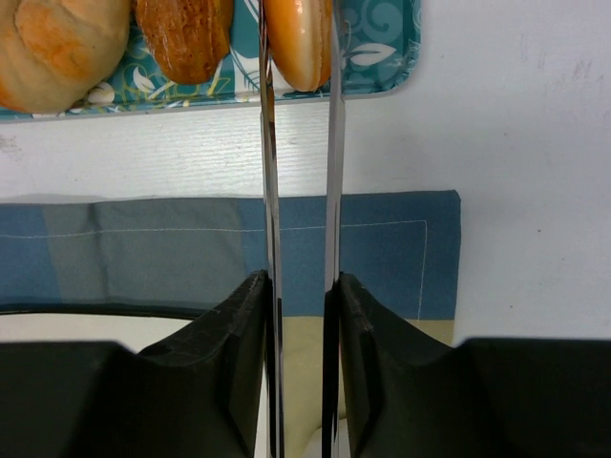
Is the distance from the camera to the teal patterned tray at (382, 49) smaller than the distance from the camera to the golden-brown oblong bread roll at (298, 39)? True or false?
False
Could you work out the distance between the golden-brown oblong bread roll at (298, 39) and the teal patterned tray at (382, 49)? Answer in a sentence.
Between the golden-brown oblong bread roll at (298, 39) and the teal patterned tray at (382, 49), the distance is 64 mm.
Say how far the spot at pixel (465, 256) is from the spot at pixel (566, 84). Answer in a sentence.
From the spot at pixel (465, 256) to the spot at pixel (566, 84) it is 113 mm.
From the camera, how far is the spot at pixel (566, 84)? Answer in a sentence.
The camera depth at the spot at pixel (566, 84) is 213 mm.
